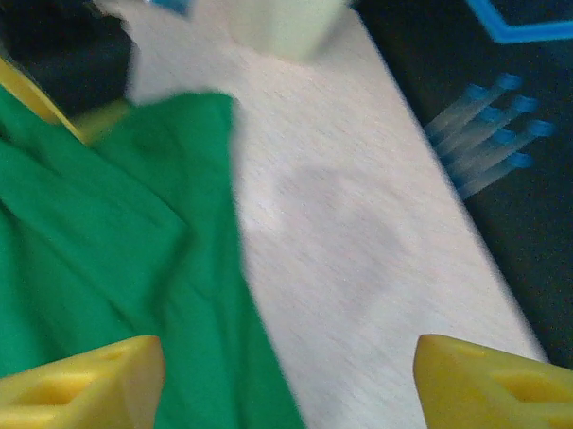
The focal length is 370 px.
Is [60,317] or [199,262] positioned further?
[199,262]

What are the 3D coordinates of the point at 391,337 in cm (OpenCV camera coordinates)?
(10.3, 12.0, 36.0)

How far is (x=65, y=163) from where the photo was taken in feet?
0.929

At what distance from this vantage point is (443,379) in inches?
3.07

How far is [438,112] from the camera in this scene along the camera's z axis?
556 millimetres

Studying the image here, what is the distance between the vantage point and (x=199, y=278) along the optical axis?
29.7 cm

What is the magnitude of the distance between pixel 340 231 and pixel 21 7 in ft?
1.024

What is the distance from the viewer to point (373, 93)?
0.546 meters

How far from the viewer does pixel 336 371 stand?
31.9 cm

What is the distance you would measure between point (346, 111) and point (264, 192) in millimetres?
198

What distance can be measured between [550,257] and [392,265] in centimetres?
20.6

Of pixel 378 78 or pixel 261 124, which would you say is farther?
pixel 378 78

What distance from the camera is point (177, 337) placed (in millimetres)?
271

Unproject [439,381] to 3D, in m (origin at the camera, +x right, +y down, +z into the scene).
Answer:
(0.033, 0.036, 0.080)

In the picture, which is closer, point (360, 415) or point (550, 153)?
point (360, 415)

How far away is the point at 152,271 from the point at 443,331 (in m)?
0.303

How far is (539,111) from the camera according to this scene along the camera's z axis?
442 millimetres

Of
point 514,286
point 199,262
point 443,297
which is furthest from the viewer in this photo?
point 514,286

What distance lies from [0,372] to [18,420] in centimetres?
20.7

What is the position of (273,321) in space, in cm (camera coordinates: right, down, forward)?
(-1.1, 9.2, 31.6)

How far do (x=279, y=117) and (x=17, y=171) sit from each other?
0.267 m

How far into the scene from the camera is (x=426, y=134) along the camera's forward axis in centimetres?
57.0

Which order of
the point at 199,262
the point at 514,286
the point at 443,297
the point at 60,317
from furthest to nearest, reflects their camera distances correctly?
the point at 514,286 → the point at 443,297 → the point at 199,262 → the point at 60,317
